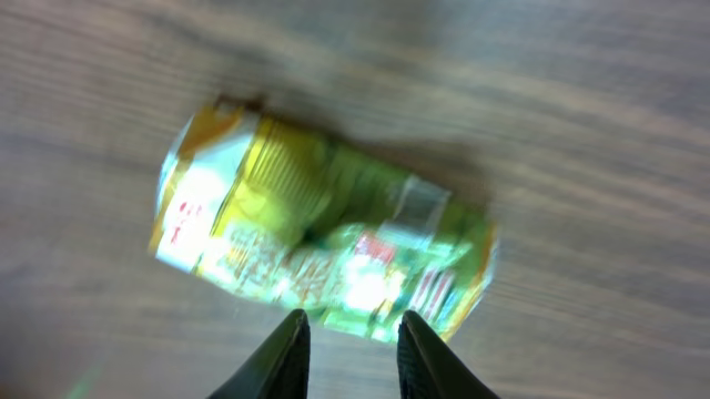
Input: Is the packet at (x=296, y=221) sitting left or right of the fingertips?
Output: left
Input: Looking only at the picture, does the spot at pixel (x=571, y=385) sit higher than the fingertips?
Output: no
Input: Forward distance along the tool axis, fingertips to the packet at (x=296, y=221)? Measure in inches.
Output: 1.9
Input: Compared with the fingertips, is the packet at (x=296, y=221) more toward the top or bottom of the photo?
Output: top
